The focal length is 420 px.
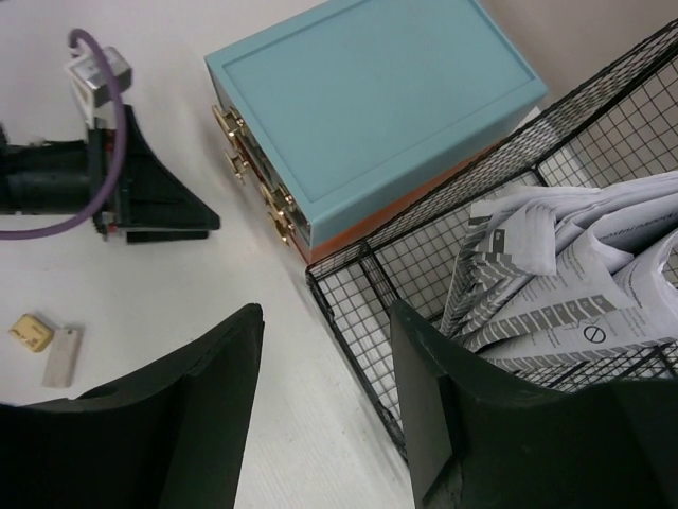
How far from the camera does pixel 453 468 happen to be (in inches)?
2.55

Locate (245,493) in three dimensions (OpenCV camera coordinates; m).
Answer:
(-0.088, 0.218, 0.383)

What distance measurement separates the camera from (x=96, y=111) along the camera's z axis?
0.37 m

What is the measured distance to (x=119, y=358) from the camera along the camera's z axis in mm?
402

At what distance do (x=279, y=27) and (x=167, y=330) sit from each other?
29.5 centimetres

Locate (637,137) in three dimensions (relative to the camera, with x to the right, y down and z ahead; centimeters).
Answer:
(30.1, -12.2, 42.0)

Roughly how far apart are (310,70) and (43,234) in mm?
268

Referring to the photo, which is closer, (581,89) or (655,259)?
(655,259)

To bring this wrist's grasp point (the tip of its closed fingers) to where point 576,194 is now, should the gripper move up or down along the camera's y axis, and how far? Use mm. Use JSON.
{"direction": "up", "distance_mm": 51}

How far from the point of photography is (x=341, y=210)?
30.5 centimetres

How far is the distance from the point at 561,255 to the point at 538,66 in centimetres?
40.0

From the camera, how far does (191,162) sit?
45.7 cm

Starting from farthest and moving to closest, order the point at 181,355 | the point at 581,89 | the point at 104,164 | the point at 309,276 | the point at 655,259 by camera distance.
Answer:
the point at 309,276 → the point at 104,164 → the point at 581,89 → the point at 655,259 → the point at 181,355

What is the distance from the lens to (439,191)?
0.35 meters

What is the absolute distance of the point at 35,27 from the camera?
1.580 feet

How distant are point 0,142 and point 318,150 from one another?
24.3cm

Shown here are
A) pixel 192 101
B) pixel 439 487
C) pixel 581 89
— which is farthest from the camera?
pixel 192 101

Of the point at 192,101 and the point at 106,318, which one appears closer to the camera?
the point at 106,318

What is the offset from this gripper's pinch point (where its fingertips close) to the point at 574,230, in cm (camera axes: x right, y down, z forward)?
(12.2, -3.3, 5.8)

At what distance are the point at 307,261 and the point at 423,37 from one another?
22.2 centimetres

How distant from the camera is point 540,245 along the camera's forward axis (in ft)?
0.70

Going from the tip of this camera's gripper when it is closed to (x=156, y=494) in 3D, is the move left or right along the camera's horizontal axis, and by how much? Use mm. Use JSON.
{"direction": "left", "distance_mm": 25}

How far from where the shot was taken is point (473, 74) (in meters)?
0.34

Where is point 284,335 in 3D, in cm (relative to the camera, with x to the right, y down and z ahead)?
(-5.7, 7.8, 42.1)

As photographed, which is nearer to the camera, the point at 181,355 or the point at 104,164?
the point at 181,355

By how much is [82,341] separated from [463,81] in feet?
1.39

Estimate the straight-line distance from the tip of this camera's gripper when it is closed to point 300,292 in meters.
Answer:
0.29
